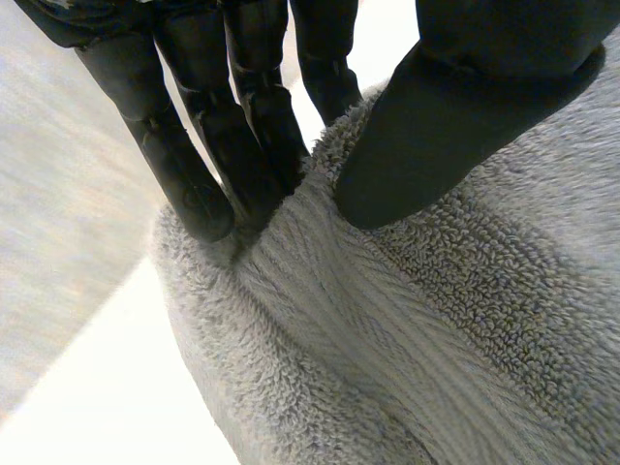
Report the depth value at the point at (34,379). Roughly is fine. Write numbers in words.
fifty-five centimetres
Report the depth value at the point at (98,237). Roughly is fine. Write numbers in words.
fifty-seven centimetres
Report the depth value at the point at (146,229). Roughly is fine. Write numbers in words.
sixty-one centimetres
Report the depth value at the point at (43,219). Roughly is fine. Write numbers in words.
fifty-three centimetres
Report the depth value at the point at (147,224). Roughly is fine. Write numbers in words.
sixty-one centimetres
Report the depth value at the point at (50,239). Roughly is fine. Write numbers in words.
fifty-four centimetres
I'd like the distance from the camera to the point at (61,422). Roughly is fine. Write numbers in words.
forty-two centimetres
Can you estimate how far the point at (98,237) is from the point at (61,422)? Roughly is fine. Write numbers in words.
twenty-six centimetres
